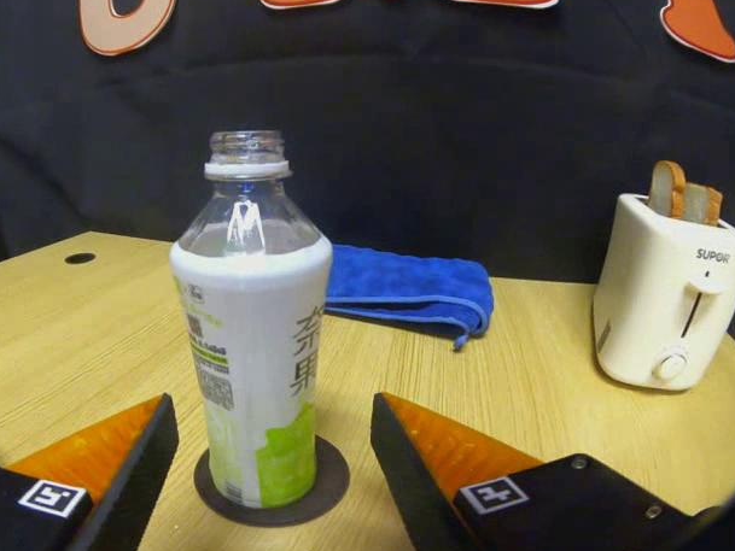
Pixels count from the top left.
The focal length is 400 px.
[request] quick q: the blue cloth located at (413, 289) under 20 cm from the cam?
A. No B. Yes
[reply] A
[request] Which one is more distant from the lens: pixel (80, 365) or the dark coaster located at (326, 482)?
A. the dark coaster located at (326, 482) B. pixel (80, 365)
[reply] B
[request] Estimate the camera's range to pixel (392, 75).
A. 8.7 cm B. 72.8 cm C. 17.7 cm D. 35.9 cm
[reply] D
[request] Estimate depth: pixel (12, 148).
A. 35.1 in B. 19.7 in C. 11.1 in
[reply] B
